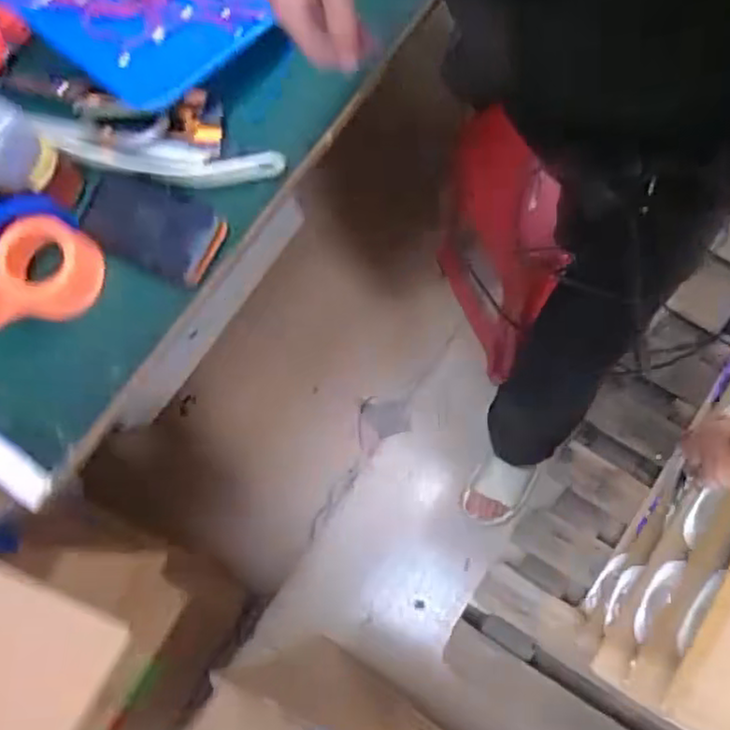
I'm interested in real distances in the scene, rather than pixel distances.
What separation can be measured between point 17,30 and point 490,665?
1115mm

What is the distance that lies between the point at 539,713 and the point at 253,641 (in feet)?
1.763

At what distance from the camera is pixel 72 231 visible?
671 mm

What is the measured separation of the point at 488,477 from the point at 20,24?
91.7 cm

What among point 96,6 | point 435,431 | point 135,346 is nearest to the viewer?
point 135,346

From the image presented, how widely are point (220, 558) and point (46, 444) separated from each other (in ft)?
2.096

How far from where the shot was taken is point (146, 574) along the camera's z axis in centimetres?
96.1

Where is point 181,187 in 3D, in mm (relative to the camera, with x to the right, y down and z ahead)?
(-161, -156, 672)

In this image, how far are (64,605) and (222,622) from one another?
0.979ft

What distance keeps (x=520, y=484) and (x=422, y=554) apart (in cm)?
22.9

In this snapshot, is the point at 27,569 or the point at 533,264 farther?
the point at 533,264

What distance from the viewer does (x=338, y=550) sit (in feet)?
4.127

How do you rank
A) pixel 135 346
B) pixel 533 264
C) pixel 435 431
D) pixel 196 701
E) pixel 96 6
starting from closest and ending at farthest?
1. pixel 135 346
2. pixel 96 6
3. pixel 533 264
4. pixel 196 701
5. pixel 435 431

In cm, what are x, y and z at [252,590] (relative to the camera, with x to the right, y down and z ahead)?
(-20.0, 41.6, 122.6)

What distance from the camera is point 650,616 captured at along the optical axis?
0.798 meters

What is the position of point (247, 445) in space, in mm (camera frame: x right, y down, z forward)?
(-216, 160, 1309)

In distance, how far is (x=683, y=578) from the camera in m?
0.781

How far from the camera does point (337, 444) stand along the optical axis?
1316 millimetres

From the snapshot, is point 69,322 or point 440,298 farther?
point 440,298

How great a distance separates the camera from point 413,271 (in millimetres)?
1344

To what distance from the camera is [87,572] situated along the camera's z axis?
0.828m

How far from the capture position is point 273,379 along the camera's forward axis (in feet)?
4.333

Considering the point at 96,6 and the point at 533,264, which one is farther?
the point at 533,264
